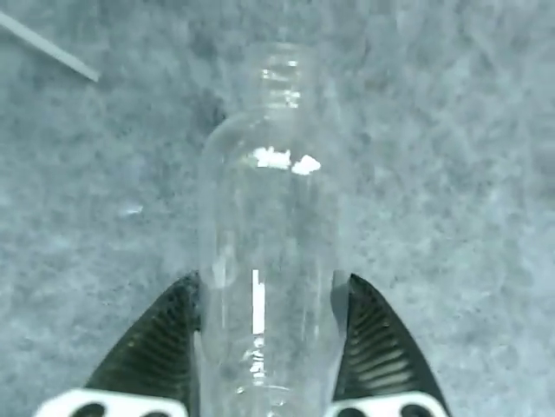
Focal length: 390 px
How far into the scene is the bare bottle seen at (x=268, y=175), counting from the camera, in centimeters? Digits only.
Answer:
11.3
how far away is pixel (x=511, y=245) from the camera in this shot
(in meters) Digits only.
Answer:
0.127
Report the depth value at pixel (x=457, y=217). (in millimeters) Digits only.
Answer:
125
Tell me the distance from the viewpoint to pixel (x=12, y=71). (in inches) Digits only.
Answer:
4.5
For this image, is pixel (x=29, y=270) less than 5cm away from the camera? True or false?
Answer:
False.
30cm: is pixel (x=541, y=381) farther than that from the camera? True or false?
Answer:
False.
